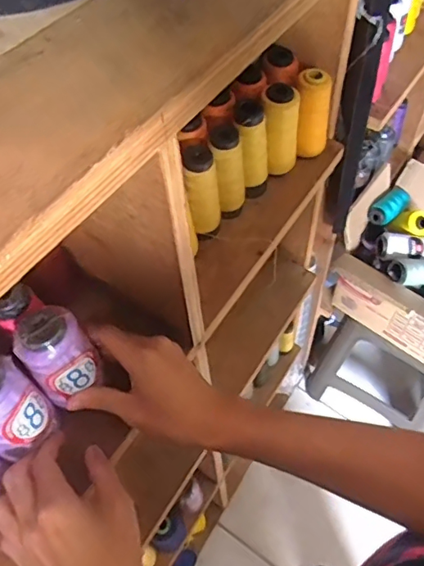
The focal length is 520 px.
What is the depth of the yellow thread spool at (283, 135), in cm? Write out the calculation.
Edge pixels: (281, 82), (281, 176)
True size ≈ 10.7 cm
Size in pixels = 176 − 82 = 94 px
Depth = focal length × true size / size in pixels = 520 × 10.7 / 94 = 59.2 cm
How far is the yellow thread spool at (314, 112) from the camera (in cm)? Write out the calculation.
Edge pixels: (313, 67), (313, 157)
True size ≈ 10.7 cm
Size in pixels = 157 − 67 = 90 px
Depth = focal length × true size / size in pixels = 520 × 10.7 / 90 = 61.8 cm
